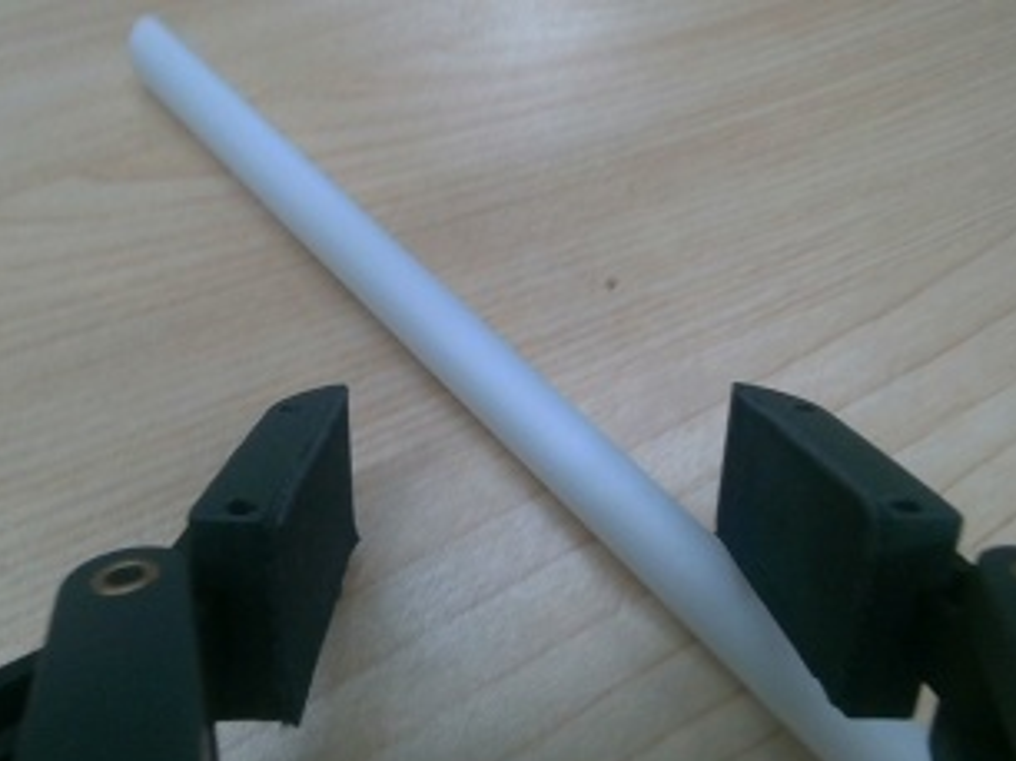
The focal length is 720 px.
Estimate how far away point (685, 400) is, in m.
0.125
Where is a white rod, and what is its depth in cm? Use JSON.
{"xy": [639, 520], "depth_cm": 10.7}
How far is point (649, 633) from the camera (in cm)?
10.7
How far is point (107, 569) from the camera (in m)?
0.065
